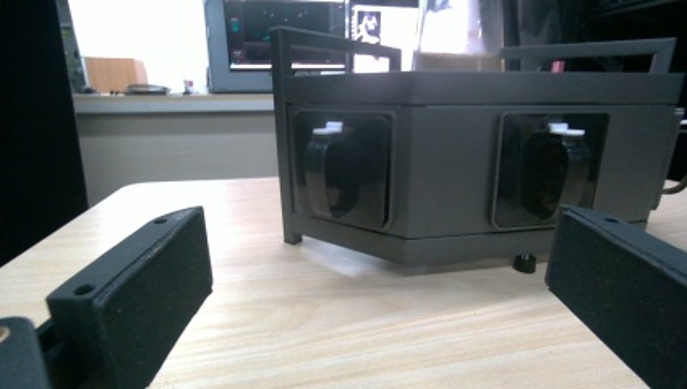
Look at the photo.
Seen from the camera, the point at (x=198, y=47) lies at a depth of 337.1 cm.
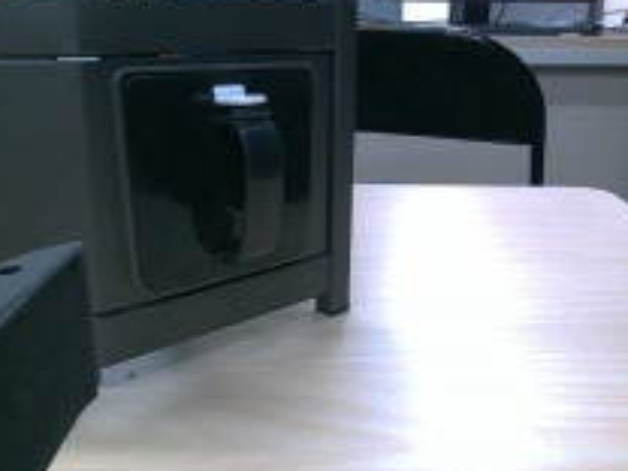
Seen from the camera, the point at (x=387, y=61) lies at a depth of 103.0 cm.
